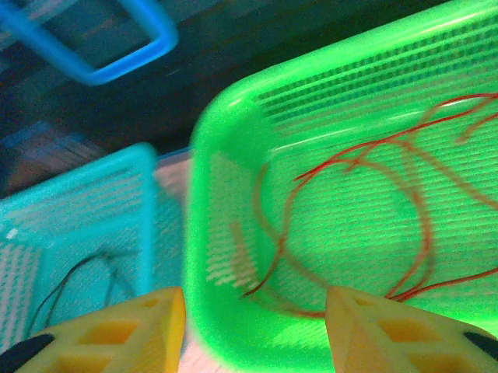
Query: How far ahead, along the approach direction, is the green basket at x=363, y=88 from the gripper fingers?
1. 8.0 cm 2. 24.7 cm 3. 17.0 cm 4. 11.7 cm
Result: 2
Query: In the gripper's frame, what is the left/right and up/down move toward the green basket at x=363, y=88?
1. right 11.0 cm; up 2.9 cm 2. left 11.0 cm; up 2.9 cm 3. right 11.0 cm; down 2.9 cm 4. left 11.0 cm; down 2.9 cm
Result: 1
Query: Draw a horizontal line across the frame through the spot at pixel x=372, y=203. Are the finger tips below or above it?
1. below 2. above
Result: 1
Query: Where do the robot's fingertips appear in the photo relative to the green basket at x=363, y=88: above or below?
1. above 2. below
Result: 2
